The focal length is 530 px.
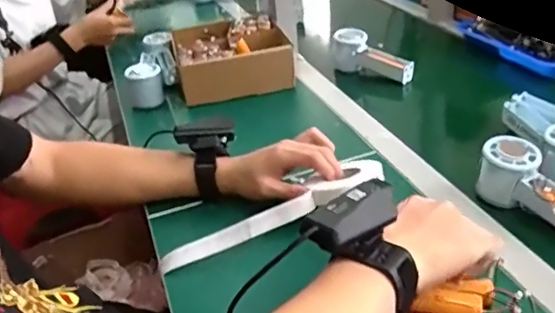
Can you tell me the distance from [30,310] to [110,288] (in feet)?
2.622

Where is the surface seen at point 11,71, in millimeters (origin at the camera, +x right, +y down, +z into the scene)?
(-537, -171, 1070)

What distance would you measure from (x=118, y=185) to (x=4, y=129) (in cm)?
14.3

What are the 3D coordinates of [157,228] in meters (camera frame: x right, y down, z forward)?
(-0.141, 0.085, 0.627)

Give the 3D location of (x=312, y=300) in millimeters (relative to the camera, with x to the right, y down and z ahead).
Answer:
(20, 81, 297)

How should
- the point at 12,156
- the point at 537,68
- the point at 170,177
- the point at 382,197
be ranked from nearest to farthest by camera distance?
the point at 382,197 → the point at 12,156 → the point at 170,177 → the point at 537,68

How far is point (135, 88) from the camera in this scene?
86.3 cm

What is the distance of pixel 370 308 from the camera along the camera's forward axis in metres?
0.316

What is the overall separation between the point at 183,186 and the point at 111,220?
2.506 ft

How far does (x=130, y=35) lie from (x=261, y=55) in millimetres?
455

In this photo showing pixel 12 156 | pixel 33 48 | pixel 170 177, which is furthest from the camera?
pixel 33 48

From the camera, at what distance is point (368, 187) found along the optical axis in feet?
1.204

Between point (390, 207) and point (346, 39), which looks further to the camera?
point (346, 39)

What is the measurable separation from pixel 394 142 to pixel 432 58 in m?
0.507

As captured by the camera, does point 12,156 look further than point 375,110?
No

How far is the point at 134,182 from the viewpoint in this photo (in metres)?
0.656

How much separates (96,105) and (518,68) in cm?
95.5

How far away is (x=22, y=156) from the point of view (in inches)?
23.87

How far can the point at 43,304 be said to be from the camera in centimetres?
46.5

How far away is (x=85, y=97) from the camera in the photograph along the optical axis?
126.8cm

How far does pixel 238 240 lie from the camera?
0.538 metres

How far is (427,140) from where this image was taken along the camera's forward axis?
124.7 centimetres

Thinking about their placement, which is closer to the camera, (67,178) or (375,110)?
(67,178)
